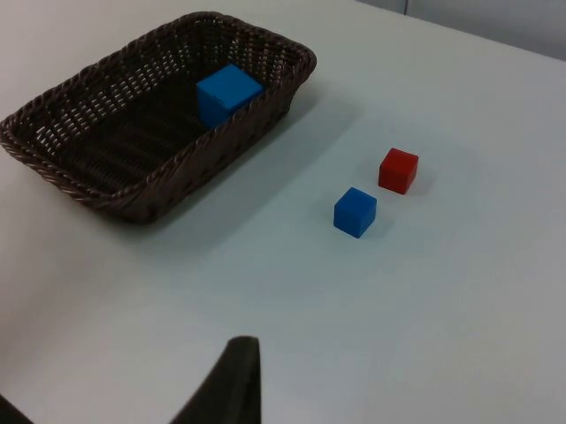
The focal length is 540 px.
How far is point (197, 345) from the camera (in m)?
0.43
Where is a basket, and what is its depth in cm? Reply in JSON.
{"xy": [190, 176], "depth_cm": 50.3}
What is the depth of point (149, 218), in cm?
50.3
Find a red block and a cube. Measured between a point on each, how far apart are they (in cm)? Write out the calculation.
Red block: pixel (400, 169), depth ≈ 51.7 cm
Cube: pixel (227, 93), depth ≈ 54.0 cm
Gap across the image ≈ 18.5 cm
Depth gap = 54.0 - 51.7 = 2.3 cm
Straight-line distance = √(gap across the image² + depth gap²) = √(18.5² + 2.3²) = 18.6 cm
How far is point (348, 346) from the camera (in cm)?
42.5
